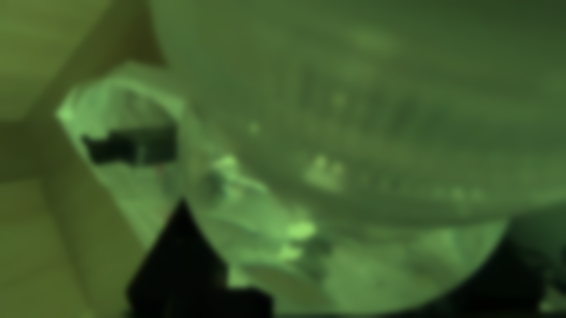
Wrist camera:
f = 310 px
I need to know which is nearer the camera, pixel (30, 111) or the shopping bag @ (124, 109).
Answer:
It looks like the shopping bag @ (124, 109) is nearer.
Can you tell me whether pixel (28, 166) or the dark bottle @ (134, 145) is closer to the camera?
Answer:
Looks like the dark bottle @ (134, 145).
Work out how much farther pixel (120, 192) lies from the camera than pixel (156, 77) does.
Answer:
That's about 96 mm.
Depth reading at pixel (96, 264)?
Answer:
581 mm.
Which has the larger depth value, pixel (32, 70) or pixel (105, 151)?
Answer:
I think pixel (32, 70).
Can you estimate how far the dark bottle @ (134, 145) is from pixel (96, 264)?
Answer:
Approximately 340 mm.
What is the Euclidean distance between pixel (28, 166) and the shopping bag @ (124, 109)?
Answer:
approx 351 mm
